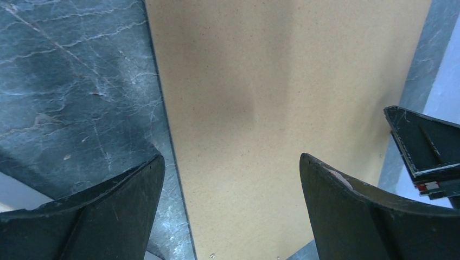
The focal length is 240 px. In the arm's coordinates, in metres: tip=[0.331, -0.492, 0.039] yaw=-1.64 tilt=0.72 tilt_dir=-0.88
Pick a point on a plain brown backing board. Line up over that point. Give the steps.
Plain brown backing board: at (283, 70)
Going straight down, the gripper lands at: (211, 145)
Error right in the picture: about 0.062 m
Error up in the picture: about 0.048 m
Picture right, in the arm's axes = (cos(yaw), sin(yaw)) = (cos(-1.64), sin(-1.64)) = (-0.069, -0.998)
Picture up, in the arm's axes = (-sin(yaw), cos(yaw)) = (0.998, -0.069)
Move = error right * picture right + error up * picture up = 0.062 * (-0.069, -0.998) + 0.048 * (0.998, -0.069) = (0.044, -0.065) m
Target = tip + move = (0.331, -0.492) + (0.044, -0.065) = (0.375, -0.557) m
Length of the move = sqrt(0.044^2 + (-0.065)^2) = 0.078 m
Lined up before moving (within 0.02 m)? 0.078 >= 0.02, so no
